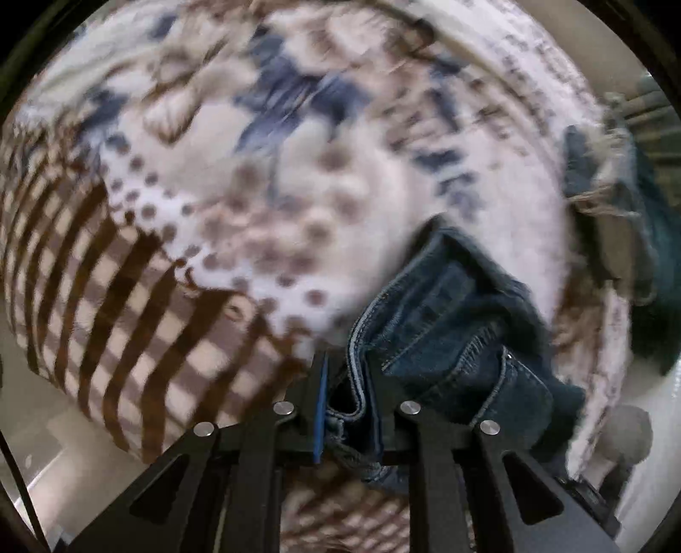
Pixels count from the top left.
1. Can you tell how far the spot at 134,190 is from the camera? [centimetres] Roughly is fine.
11 cm
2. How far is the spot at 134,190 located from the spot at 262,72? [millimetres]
126 mm
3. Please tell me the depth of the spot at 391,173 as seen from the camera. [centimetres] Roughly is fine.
17 cm
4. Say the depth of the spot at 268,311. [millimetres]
142 mm
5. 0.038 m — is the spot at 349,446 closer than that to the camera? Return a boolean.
False
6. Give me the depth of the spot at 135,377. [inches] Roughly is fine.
4 in
